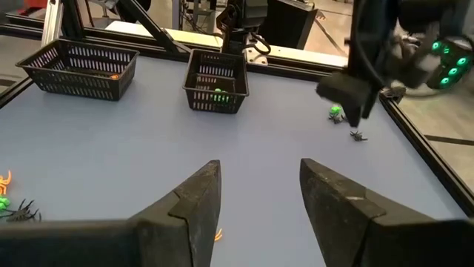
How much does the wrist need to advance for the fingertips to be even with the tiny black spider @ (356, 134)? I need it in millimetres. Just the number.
334
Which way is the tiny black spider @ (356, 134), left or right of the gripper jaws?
right
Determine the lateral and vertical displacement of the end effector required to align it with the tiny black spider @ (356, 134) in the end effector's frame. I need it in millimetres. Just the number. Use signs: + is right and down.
(219, 108)
